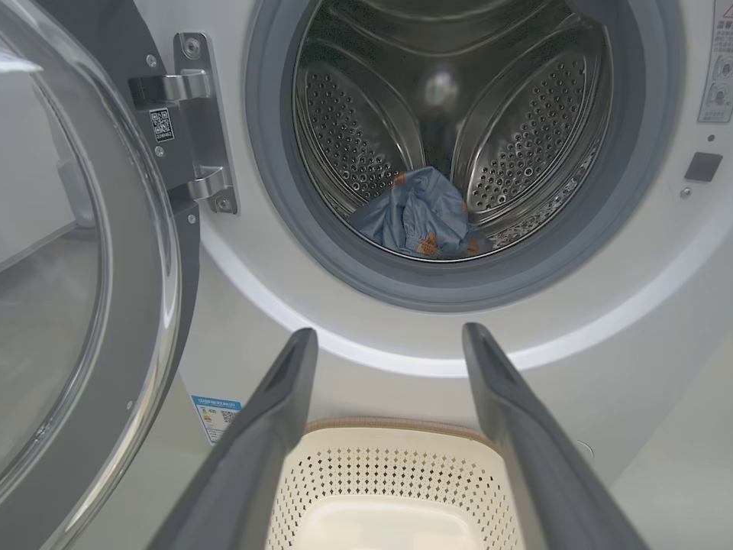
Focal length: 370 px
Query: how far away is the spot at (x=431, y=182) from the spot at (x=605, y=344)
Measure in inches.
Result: 10.6 inches
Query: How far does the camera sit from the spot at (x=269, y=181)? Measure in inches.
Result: 13.3 inches
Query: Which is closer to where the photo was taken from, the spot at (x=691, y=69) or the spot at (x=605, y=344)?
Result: The spot at (x=691, y=69)
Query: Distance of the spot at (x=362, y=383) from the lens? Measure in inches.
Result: 17.4 inches
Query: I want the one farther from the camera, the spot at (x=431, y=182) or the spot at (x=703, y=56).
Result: The spot at (x=431, y=182)
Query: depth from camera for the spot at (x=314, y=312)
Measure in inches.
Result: 16.3 inches
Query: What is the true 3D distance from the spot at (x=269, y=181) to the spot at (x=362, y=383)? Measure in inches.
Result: 9.8 inches
